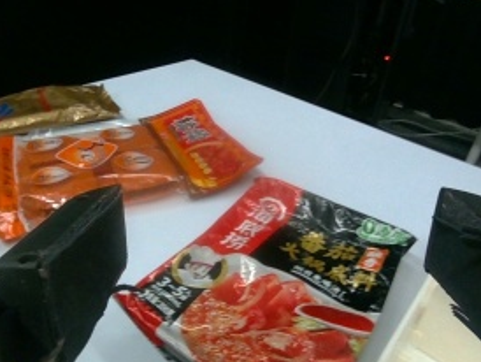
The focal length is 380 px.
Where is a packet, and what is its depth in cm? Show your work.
Location: (255, 308)
Edges: (180, 250), (367, 336)
Apparent size = √((367 − 180)² + (336 − 250)²) = 206 px
Actual size ≈ 13.7 cm
Depth = focal length × actual size ÷ apparent size = 380 × 13.7 ÷ 206 = 25.3 cm
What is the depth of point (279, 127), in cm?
53.4
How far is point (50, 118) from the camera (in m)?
0.48
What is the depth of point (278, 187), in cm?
35.8
